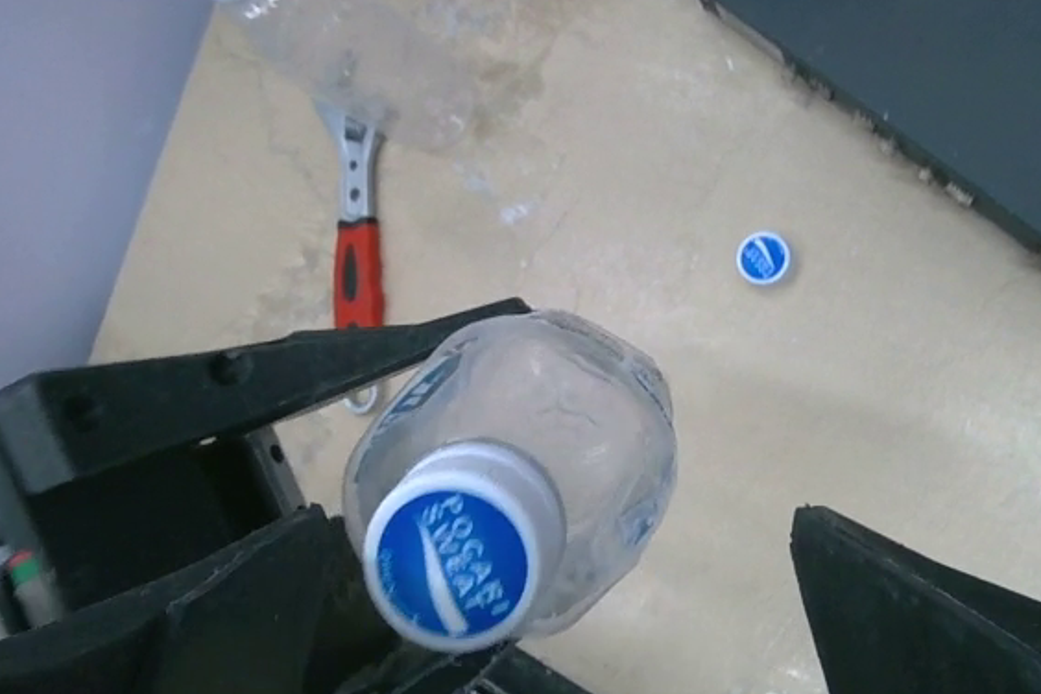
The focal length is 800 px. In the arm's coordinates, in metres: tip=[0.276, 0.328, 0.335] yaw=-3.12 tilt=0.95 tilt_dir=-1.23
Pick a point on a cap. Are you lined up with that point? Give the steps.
Cap: at (464, 538)
Spot straight below the gripper: (560, 533)
Error right in the image ≈ -0.004 m
Error up in the image ≈ 0.002 m
Image right, in the arm's axes = (cos(yaw), sin(yaw)) = (cos(-3.12), sin(-3.12)) = (-1.000, -0.022)
Image up, in the arm's axes = (-sin(yaw), cos(yaw)) = (0.022, -1.000)
Move = error right * image right + error up * image up = -0.004 * (-1.000, -0.022) + 0.002 * (0.022, -1.000) = (0.004, -0.002) m
Goal = tip + move = (0.276, 0.328) + (0.004, -0.002) = (0.280, 0.326) m
Distance to move = sqrt(0.004^2 + (-0.002)^2) = 0.004 m
Lined up (within 0.02 m)? 0.004 < 0.02, so yes
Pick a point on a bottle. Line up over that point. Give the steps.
Bottle: at (508, 488)
Spot straight below the gripper: (560, 533)
Error right in the image ≈ 0.001 m
Error up in the image ≈ 0.009 m
Image right, in the arm's axes = (cos(yaw), sin(yaw)) = (cos(-3.12), sin(-3.12)) = (-1.000, -0.022)
Image up, in the arm's axes = (-sin(yaw), cos(yaw)) = (0.022, -1.000)
Move = error right * image right + error up * image up = 0.001 * (-1.000, -0.022) + 0.009 * (0.022, -1.000) = (-0.001, -0.009) m
Goal = tip + move = (0.276, 0.328) + (-0.001, -0.009) = (0.275, 0.319) m
Distance to move = sqrt((-0.001)^2 + (-0.009)^2) = 0.009 m
Lined up before the move (within 0.02 m)? 0.009 < 0.02, so yes
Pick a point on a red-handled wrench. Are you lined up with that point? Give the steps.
Red-handled wrench: at (360, 270)
Spot straight below the gripper: (560, 533)
Error right in the image ≈ -0.280 m
Error up in the image ≈ 0.140 m
Image right, in the arm's axes = (cos(yaw), sin(yaw)) = (cos(-3.12), sin(-3.12)) = (-1.000, -0.022)
Image up, in the arm's axes = (-sin(yaw), cos(yaw)) = (0.022, -1.000)
Move = error right * image right + error up * image up = -0.280 * (-1.000, -0.022) + 0.140 * (0.022, -1.000) = (0.283, -0.134) m
Goal = tip + move = (0.276, 0.328) + (0.283, -0.134) = (0.559, 0.194) m
Distance to move = sqrt(0.283^2 + (-0.134)^2) = 0.313 m
Lined up (within 0.02 m)? 0.313 >= 0.02, so no
